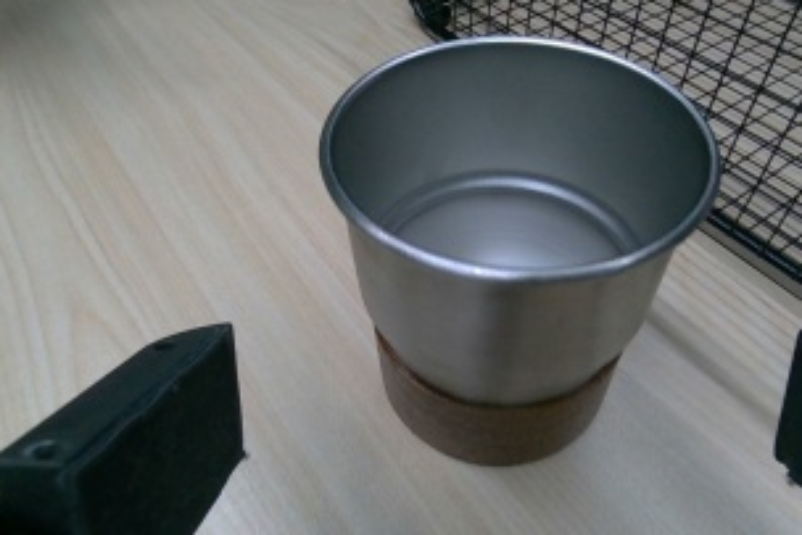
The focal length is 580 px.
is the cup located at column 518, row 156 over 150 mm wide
No.
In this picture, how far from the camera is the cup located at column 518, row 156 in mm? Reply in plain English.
I'd estimate 158 mm.
